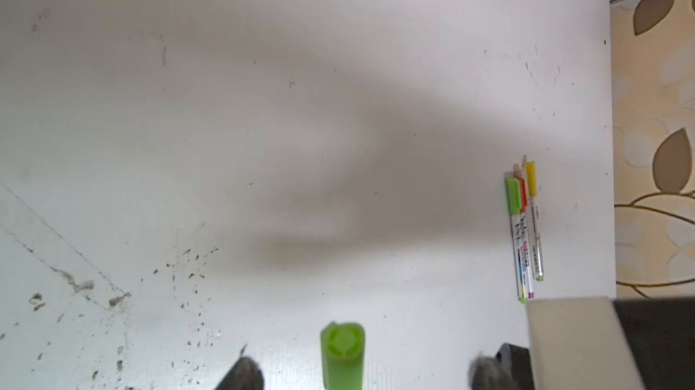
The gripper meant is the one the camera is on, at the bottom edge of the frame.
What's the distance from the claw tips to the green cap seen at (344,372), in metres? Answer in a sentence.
From the fingertips, the distance to the green cap seen at (344,372) comes to 0.008 metres.
